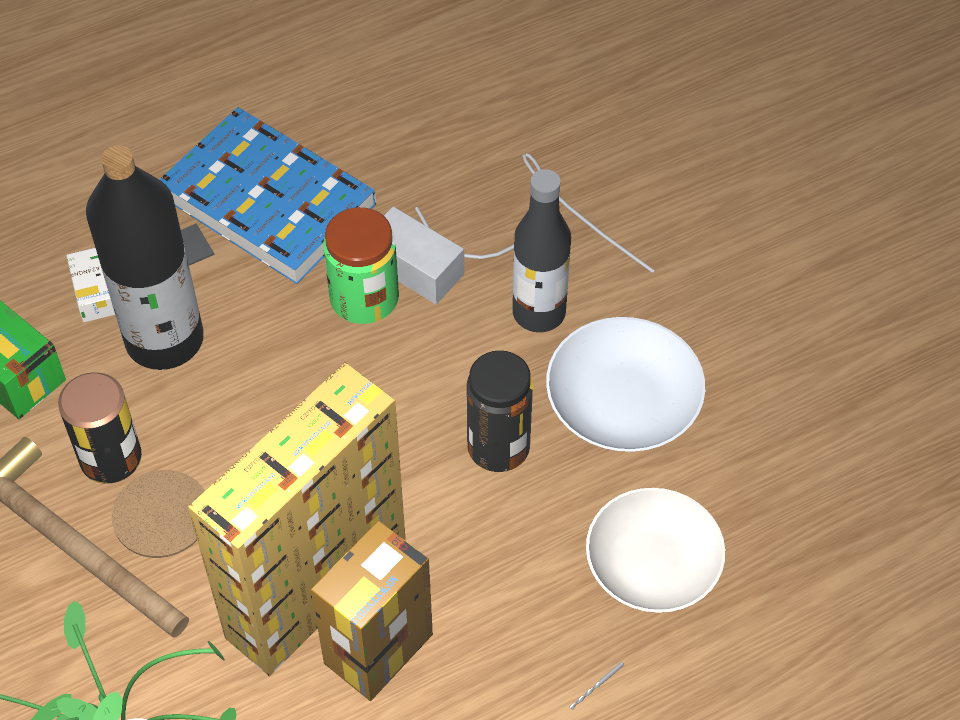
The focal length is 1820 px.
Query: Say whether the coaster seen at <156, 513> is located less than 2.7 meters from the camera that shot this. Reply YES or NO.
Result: YES
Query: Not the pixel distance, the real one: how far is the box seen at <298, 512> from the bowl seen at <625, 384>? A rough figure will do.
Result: 0.5 meters
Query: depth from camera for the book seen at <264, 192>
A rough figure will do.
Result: Depth: 2.1 meters.
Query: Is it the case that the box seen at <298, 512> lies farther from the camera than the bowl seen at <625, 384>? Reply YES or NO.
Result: NO
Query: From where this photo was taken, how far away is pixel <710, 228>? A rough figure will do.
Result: Pixel <710, 228> sits about 2.1 meters away.
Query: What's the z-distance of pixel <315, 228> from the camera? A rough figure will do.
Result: Somewhere near 2.1 meters.
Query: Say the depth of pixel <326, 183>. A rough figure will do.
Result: I'd estimate 2.1 meters.
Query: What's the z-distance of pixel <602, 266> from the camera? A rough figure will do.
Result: Maybe 2.1 meters.
